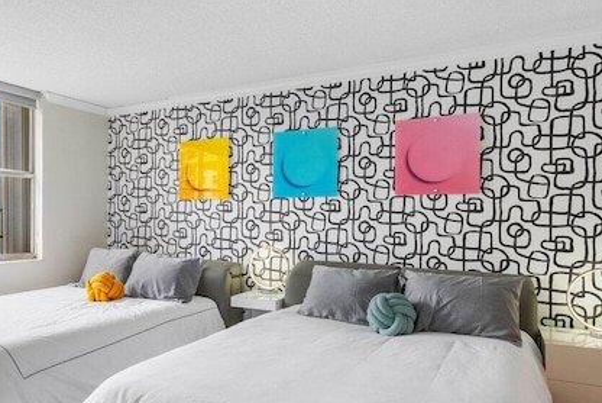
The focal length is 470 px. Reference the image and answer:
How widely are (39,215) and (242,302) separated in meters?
2.15

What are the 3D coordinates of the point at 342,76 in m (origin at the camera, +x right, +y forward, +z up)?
(0.31, 3.91, 0.99)

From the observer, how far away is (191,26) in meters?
2.91

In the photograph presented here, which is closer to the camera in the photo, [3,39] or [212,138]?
[3,39]

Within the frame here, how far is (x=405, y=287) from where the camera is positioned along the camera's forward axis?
318 cm

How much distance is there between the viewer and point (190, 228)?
4474mm

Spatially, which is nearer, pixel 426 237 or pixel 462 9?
pixel 462 9

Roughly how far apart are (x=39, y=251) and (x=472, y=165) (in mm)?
3784

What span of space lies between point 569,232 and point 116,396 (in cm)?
295

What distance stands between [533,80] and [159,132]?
319 centimetres

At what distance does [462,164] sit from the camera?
3.55 meters

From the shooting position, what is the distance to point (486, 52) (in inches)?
138

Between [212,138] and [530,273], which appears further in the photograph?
[212,138]

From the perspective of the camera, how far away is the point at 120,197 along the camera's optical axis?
488cm

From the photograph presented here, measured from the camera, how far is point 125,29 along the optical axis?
114 inches

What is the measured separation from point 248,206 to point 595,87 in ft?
8.56

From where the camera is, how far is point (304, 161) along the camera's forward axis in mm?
4002

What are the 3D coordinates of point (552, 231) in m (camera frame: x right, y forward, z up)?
(1.63, 3.35, -0.20)

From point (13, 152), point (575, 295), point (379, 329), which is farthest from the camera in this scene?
point (13, 152)

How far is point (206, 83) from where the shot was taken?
13.4ft

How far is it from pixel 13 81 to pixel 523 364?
167 inches

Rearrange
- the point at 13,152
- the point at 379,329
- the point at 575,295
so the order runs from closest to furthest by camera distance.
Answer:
the point at 379,329 < the point at 575,295 < the point at 13,152

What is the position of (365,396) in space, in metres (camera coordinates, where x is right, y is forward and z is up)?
(0.23, 1.76, -0.72)
